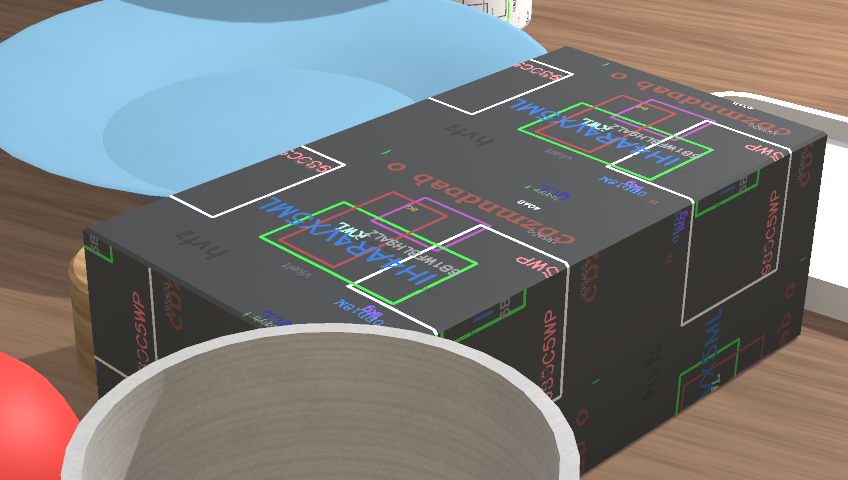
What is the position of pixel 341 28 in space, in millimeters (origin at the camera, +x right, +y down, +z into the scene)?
(-31, -79, 609)

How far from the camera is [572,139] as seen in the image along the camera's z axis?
405mm

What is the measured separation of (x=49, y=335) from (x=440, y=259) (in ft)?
0.449

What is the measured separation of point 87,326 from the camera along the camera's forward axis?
1.310 ft

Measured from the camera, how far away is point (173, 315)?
0.344m

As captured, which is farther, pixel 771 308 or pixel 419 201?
pixel 771 308

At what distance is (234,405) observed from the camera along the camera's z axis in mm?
279

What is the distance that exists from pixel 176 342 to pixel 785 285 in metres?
0.165

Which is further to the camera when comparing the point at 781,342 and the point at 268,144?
the point at 268,144

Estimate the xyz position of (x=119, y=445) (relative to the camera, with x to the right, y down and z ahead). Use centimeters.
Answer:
(-4.9, 3.3, 26.1)

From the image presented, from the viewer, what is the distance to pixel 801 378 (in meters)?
0.420

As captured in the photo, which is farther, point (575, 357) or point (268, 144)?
point (268, 144)

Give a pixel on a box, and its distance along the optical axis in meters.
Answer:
[499,240], 0.356 meters

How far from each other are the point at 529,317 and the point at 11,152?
20.3 centimetres

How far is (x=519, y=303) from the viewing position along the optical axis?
0.338 metres

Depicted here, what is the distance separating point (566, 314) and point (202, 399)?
0.341 ft

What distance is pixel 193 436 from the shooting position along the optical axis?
10.89 inches

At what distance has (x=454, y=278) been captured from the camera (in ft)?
1.117
